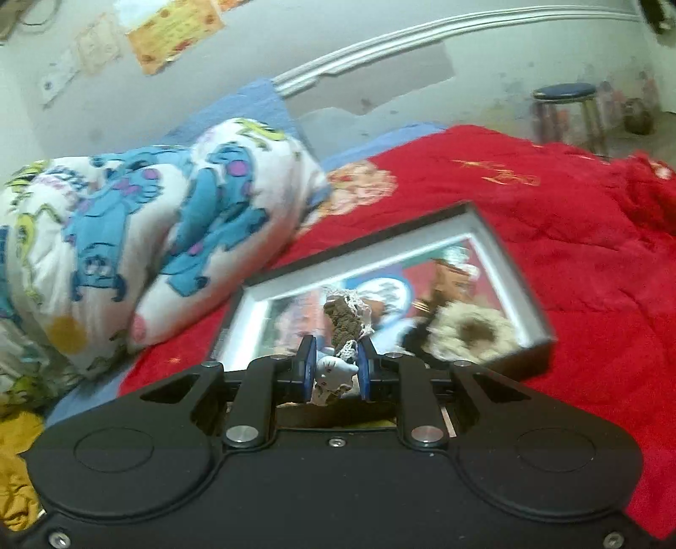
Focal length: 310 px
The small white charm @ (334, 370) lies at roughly 5 inches from the camera.
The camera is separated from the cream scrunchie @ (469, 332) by 9 inches.
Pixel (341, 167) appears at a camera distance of 32 inches.
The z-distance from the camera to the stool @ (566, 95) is 31 inches.
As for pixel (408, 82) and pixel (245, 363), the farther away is pixel (408, 82).
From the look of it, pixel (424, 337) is 9 inches from the camera.
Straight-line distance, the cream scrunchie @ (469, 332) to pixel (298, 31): 49 inches.
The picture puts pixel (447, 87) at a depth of 45 inches.
